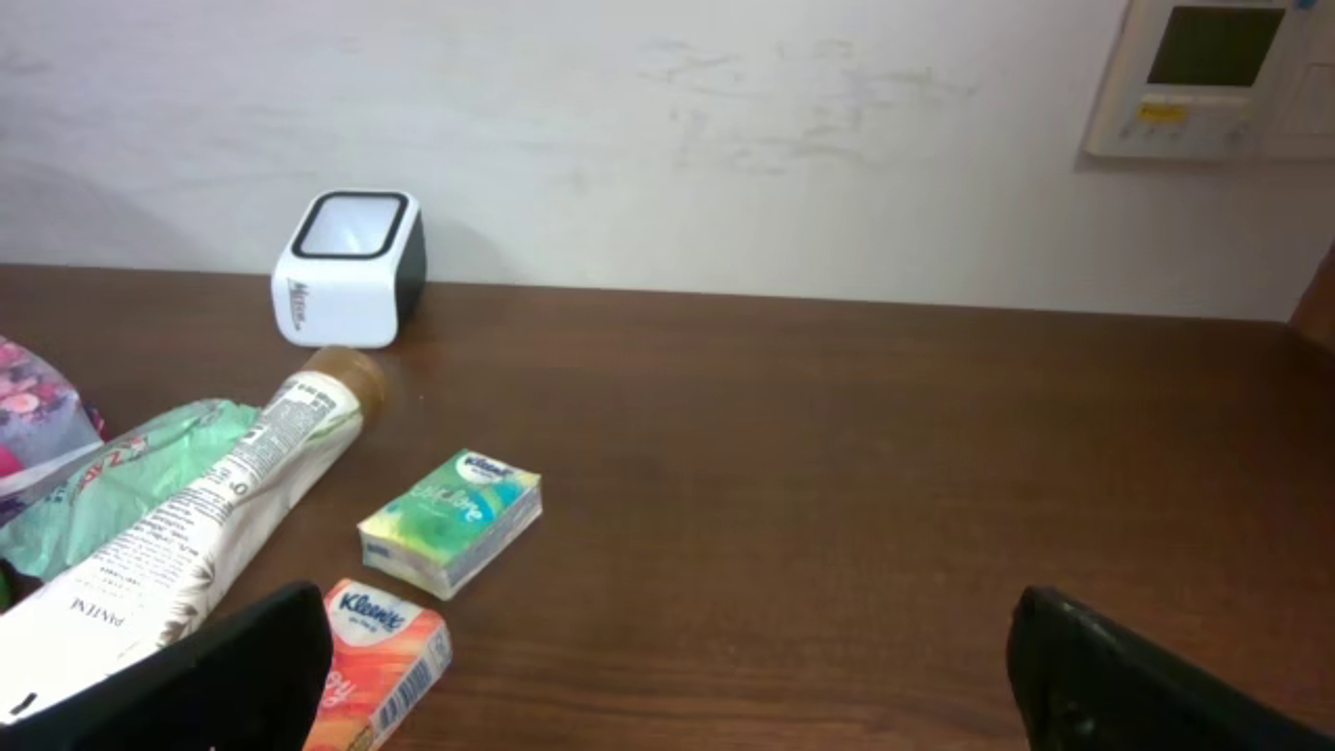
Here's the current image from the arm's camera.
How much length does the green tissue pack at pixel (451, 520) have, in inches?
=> 3.0 in.
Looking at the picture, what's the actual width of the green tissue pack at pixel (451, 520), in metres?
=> 0.053 m.
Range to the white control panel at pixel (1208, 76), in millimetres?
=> 525 mm.
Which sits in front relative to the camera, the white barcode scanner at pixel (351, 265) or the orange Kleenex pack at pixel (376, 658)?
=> The orange Kleenex pack.
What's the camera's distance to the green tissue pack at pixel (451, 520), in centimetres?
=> 31.4 cm.
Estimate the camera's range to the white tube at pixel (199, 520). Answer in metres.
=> 0.289 m.
